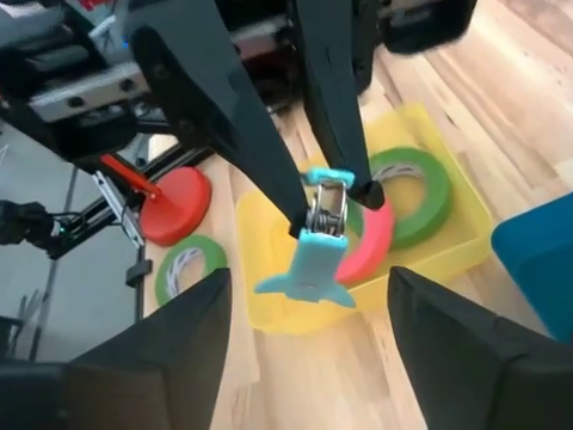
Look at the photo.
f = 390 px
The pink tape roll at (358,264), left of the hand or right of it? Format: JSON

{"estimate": "right"}

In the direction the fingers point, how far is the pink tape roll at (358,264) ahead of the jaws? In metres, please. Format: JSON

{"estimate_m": 0.261}

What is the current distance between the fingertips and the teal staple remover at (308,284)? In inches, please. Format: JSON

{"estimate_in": 0.1}

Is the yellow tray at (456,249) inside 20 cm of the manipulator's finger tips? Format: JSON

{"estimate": false}

